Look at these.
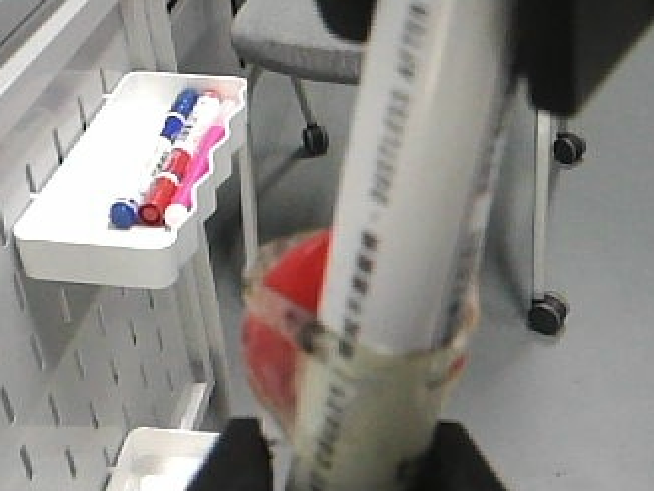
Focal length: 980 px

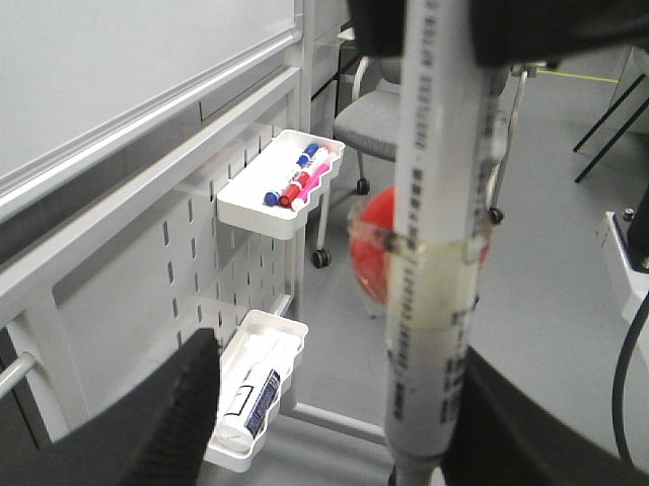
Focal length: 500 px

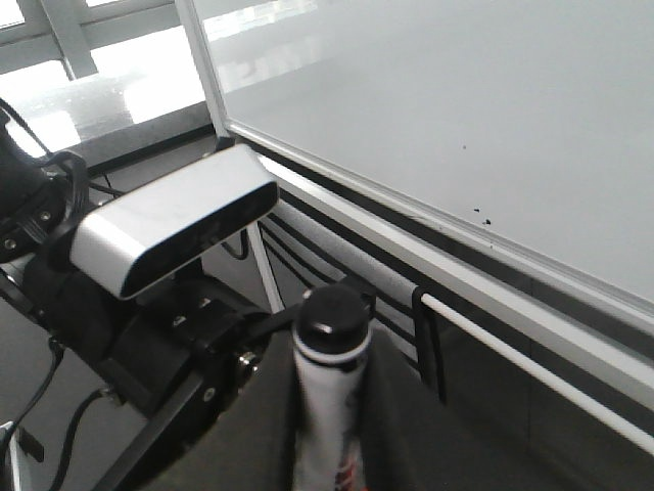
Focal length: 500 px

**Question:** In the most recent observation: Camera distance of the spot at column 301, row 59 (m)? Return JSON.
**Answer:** {"result_m": 0.491}

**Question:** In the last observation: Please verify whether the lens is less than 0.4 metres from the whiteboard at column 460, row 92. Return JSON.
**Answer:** {"result": true}

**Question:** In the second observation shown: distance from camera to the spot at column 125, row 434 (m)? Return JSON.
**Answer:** {"result_m": 0.071}

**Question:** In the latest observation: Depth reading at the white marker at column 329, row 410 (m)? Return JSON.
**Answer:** {"result_m": 0.092}

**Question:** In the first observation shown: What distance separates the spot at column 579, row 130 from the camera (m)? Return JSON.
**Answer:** {"result_m": 2.039}

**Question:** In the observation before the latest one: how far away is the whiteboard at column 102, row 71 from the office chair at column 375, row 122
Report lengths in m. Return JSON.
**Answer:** {"result_m": 1.190}

